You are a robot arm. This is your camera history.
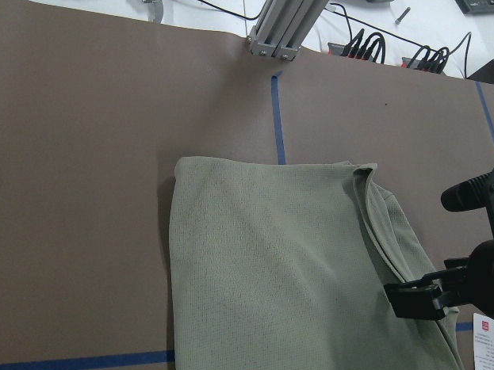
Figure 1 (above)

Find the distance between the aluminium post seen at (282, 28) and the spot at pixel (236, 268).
12.0 inches
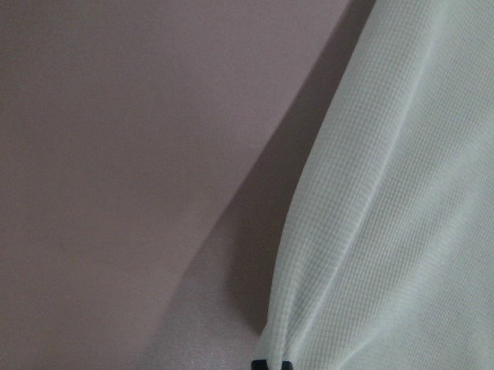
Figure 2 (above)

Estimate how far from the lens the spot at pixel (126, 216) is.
7.3 inches
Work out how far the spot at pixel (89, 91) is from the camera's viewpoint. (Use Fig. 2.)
7.0 inches
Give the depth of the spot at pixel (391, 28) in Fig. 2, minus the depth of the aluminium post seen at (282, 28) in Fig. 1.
-11.3 inches
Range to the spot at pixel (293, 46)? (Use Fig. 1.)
20.0 inches
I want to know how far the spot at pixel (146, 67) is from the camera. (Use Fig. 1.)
18.0 inches
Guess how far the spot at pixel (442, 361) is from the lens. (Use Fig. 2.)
8.5 inches
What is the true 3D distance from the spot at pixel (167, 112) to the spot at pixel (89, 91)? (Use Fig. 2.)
1.5 inches
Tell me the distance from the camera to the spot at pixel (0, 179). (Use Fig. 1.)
14.1 inches
